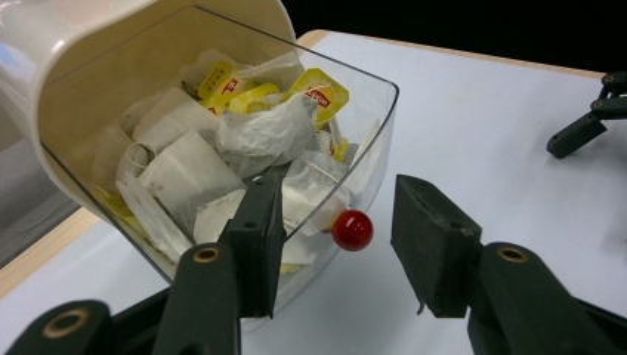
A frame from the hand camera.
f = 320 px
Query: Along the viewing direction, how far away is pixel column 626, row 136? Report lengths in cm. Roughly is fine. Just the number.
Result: 28
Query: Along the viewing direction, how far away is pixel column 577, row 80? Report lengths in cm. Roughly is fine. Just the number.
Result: 34
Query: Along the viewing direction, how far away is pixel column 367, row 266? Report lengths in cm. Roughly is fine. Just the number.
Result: 25
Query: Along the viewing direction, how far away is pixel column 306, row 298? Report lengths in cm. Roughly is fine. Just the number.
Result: 24
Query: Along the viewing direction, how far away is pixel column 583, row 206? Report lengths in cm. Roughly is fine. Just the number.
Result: 25
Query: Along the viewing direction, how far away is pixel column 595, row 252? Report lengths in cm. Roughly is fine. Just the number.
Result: 22
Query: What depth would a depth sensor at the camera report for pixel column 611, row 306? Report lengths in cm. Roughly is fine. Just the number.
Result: 20
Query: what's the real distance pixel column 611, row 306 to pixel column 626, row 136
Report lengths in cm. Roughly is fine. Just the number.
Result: 17
